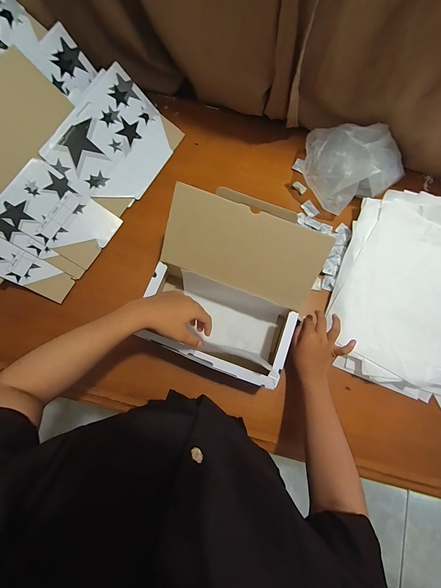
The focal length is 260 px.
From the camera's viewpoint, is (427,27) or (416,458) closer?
(427,27)

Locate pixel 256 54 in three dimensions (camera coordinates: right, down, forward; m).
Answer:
(0.070, -0.462, 0.504)

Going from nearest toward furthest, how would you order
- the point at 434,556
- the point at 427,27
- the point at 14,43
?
the point at 427,27
the point at 14,43
the point at 434,556

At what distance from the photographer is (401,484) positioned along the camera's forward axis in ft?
1.69

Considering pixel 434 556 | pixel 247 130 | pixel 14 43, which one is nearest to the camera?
pixel 14 43

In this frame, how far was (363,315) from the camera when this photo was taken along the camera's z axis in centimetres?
55.2

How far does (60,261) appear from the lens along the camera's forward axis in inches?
22.65

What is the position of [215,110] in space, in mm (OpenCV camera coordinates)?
(-12, -494, 704)

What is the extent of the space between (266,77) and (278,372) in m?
0.59

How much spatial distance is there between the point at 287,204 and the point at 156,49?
46.5 cm

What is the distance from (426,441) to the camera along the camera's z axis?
1.732 ft

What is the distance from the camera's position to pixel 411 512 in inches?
43.90

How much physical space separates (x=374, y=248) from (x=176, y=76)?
639 millimetres

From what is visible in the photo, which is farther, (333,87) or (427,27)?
(333,87)

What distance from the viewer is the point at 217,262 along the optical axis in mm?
503

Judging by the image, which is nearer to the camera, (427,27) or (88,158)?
(427,27)

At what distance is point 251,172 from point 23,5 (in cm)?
53.8

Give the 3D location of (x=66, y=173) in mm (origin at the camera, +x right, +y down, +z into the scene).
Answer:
(-330, -257, 557)

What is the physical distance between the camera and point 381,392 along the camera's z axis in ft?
1.79

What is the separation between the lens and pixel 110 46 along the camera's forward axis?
57.3 centimetres

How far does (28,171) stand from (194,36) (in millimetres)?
426

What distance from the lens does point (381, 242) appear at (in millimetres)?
587

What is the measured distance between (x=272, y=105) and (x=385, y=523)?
5.410ft
